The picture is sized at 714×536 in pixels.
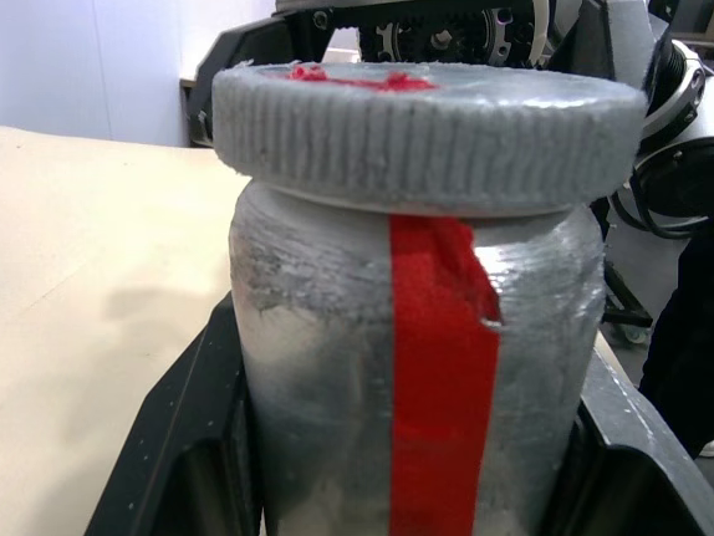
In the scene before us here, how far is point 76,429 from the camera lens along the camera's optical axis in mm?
241

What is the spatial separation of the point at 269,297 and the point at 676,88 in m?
0.284

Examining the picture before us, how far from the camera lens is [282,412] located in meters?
0.060

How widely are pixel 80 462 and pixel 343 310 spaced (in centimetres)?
23.0

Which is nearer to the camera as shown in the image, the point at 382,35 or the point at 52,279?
the point at 382,35

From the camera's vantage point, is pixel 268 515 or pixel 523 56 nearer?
pixel 268 515

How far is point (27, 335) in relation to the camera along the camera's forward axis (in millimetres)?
303

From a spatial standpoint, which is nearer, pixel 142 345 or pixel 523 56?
pixel 523 56

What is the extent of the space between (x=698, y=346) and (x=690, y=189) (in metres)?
0.738

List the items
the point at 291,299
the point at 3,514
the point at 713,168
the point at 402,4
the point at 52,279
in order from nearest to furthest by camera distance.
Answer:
the point at 291,299, the point at 402,4, the point at 3,514, the point at 713,168, the point at 52,279

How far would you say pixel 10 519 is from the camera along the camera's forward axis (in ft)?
0.651

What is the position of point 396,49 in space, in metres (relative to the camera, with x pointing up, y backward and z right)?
(0.064, -0.143, 0.011)

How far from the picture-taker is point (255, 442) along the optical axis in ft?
0.218

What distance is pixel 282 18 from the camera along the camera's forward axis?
13.8 centimetres

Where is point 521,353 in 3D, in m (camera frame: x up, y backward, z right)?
(-0.010, -0.057, 0.019)

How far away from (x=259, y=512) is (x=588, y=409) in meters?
0.047

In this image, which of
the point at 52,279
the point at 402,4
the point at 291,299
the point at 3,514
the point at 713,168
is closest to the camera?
the point at 291,299

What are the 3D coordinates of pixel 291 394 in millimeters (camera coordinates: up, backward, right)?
(-15, -59, -8)

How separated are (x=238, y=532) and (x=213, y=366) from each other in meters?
0.022

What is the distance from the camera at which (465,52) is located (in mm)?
143

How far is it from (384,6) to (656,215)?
25.3 centimetres

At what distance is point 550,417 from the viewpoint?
0.195 feet

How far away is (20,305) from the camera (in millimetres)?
330
